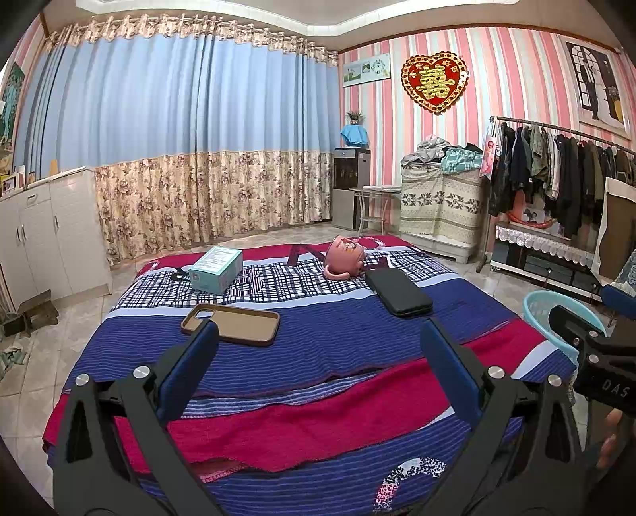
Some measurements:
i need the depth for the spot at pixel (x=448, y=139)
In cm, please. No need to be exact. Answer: 215 centimeters
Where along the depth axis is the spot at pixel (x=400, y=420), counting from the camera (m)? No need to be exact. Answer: 0.19 meters
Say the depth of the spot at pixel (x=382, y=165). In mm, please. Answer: 2862 millimeters
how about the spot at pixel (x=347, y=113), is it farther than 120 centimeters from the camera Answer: yes
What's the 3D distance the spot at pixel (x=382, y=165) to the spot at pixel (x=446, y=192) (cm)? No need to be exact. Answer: 116 centimeters
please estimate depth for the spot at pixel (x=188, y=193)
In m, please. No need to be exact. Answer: 2.14 meters
